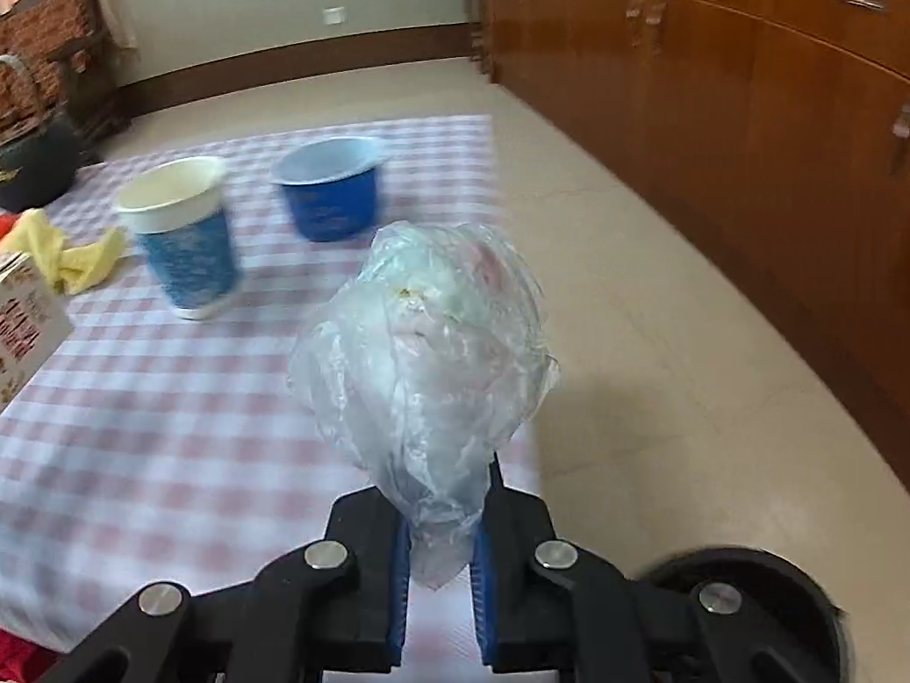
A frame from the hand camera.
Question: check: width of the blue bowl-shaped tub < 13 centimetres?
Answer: yep

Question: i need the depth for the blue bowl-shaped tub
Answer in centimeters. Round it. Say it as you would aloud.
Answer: thirty-four centimetres

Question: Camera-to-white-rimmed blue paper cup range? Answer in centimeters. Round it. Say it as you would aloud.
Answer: twenty-eight centimetres

